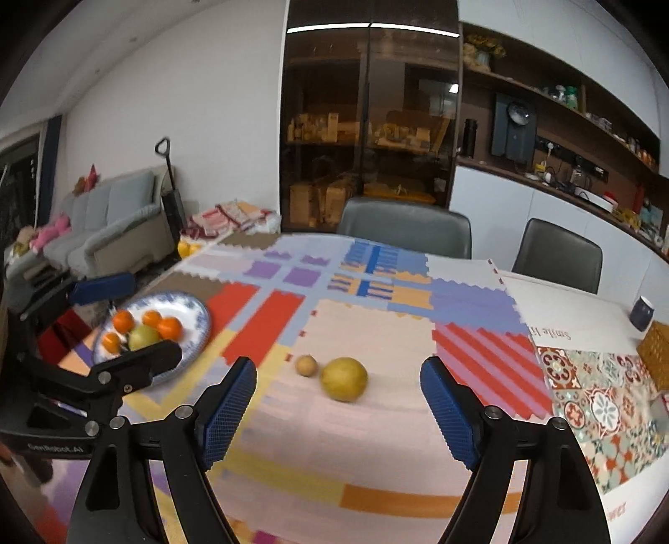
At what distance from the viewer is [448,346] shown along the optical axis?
0.349 meters

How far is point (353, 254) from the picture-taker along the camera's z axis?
0.597 m

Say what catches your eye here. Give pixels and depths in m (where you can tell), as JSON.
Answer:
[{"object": "blue-and-white plate", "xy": [197, 310], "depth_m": 0.371}, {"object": "yellow pear-like fruit", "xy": [344, 379], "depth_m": 0.250}, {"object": "small tan round fruit", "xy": [306, 365], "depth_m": 0.287}, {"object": "sofa", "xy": [104, 225]}]

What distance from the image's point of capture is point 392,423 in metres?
0.247

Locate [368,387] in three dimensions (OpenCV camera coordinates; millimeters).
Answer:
(35, 117, 289)

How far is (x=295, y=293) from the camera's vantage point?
0.447 metres

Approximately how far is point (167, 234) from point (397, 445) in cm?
227.2

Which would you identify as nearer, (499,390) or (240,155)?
(499,390)

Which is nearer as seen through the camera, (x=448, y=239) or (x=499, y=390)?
(x=499, y=390)

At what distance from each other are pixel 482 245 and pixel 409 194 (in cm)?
43.7

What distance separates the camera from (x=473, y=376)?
0.298 metres

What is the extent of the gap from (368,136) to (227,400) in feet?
4.079

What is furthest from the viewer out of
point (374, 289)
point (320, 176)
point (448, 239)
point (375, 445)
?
point (320, 176)

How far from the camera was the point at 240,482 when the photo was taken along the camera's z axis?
0.579ft

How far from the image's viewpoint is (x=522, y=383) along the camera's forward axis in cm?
28.1

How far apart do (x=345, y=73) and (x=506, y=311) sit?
1.216 meters

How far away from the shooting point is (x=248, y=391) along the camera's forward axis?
0.329ft

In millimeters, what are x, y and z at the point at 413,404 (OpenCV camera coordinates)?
(86, 133, 266)
